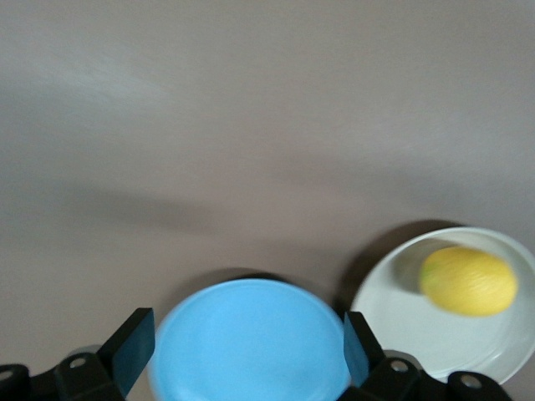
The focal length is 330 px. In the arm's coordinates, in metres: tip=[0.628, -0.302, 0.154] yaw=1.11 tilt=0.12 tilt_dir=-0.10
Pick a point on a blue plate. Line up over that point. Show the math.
Blue plate: at (251, 342)
Going straight down, the gripper lands at: (252, 236)
Offset right in the image ≈ -0.005 m
Offset up in the image ≈ -0.112 m
Image right, in the arm's axes = (cos(yaw), sin(yaw)) = (cos(1.11), sin(1.11)) = (0.445, 0.896)
Image up, in the arm's axes = (-sin(yaw), cos(yaw)) = (-0.896, 0.445)
Move = offset right * image right + offset up * image up = -0.005 * (0.445, 0.896) + (-0.112) * (-0.896, 0.445) = (0.098, -0.054) m
New position = tip + move = (0.628, -0.302) + (0.098, -0.054) = (0.726, -0.356) m
Distance to move = sqrt(0.098^2 + (-0.054)^2) = 0.112 m
Lined up before moving (within 0.02 m)? 0.112 >= 0.02, so no
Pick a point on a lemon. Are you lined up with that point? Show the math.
Lemon: at (468, 280)
Going straight down, the gripper lands at: (252, 236)
Offset right in the image ≈ 0.180 m
Offset up in the image ≈ -0.025 m
Image right, in the arm's axes = (cos(yaw), sin(yaw)) = (cos(1.11), sin(1.11)) = (0.445, 0.896)
Image up, in the arm's axes = (-sin(yaw), cos(yaw)) = (-0.896, 0.445)
Move = offset right * image right + offset up * image up = 0.180 * (0.445, 0.896) + (-0.025) * (-0.896, 0.445) = (0.103, 0.150) m
New position = tip + move = (0.628, -0.302) + (0.103, 0.150) = (0.731, -0.152) m
Distance to move = sqrt(0.103^2 + 0.150^2) = 0.182 m
Lined up (within 0.02 m)? 0.182 >= 0.02, so no
